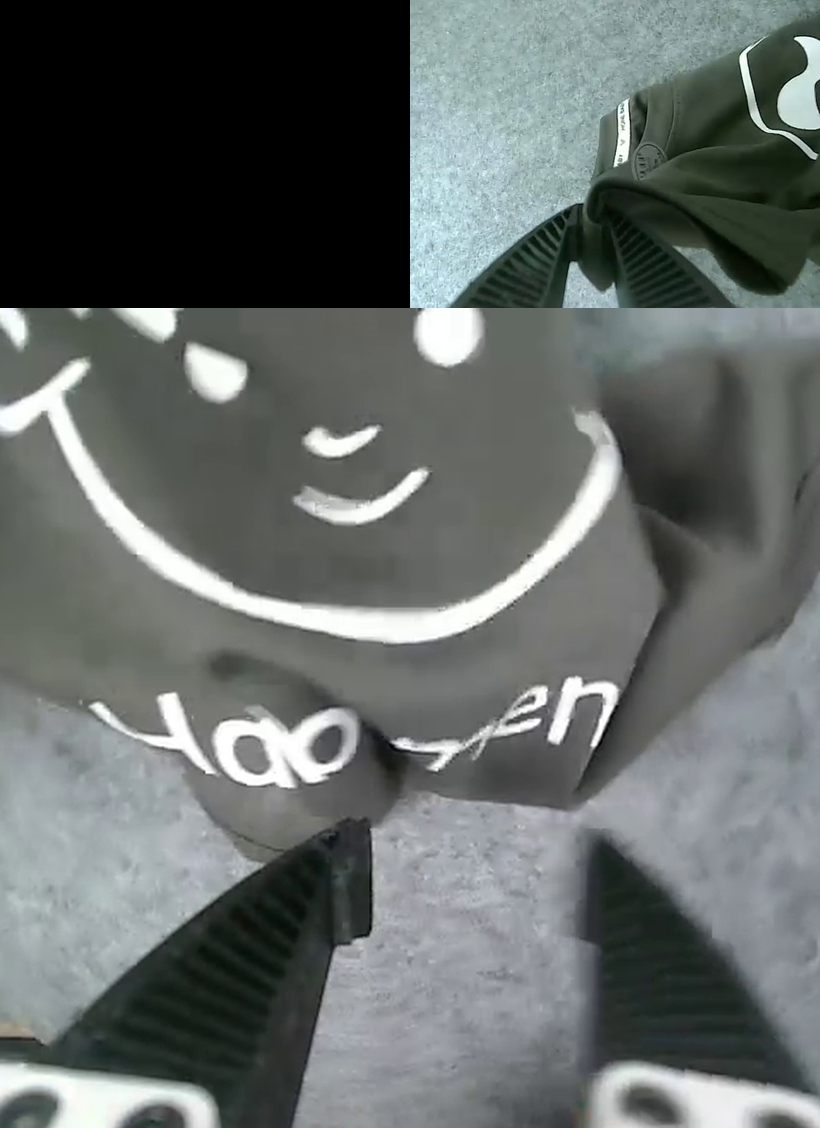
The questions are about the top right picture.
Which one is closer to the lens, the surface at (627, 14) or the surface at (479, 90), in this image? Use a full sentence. Measured from the camera, the closer of the surface at (627, 14) and the surface at (479, 90) is the surface at (627, 14).
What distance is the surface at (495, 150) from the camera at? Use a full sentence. The distance from the camera to the surface at (495, 150) is 0.344 m.
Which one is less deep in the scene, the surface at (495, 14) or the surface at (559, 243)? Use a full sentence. The surface at (495, 14) and the surface at (559, 243) differ in depth, and the closer of them is the surface at (559, 243).
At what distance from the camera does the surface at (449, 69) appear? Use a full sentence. The surface at (449, 69) has a depth from the camera of 0.387 m.
